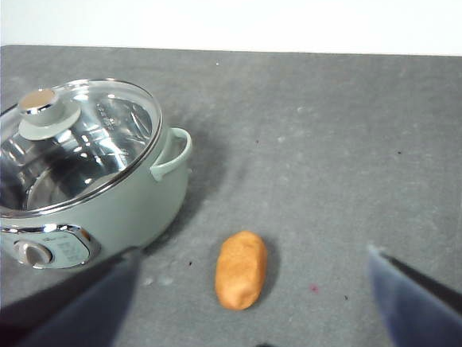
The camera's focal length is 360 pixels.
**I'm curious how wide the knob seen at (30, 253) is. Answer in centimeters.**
4.0 centimetres

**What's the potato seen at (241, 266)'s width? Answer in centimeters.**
5.5 centimetres

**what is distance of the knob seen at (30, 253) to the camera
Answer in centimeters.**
38.5 centimetres

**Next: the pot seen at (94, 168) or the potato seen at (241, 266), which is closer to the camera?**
the potato

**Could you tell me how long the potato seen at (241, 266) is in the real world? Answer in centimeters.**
8.7 centimetres

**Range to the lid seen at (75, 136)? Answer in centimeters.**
50.8 centimetres

